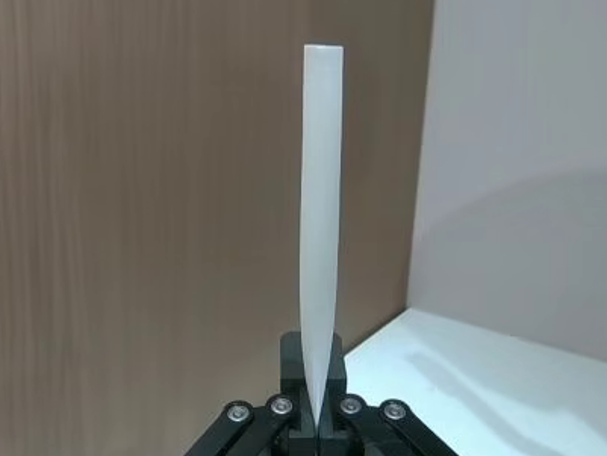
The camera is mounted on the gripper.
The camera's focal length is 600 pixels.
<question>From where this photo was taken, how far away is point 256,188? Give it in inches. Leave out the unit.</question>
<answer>20.4</answer>
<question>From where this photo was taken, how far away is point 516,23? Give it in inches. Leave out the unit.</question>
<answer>28.3</answer>
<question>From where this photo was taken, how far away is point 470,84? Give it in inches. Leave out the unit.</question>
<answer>30.1</answer>
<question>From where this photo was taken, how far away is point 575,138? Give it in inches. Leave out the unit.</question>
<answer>28.2</answer>
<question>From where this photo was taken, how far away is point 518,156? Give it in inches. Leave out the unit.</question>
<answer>29.7</answer>
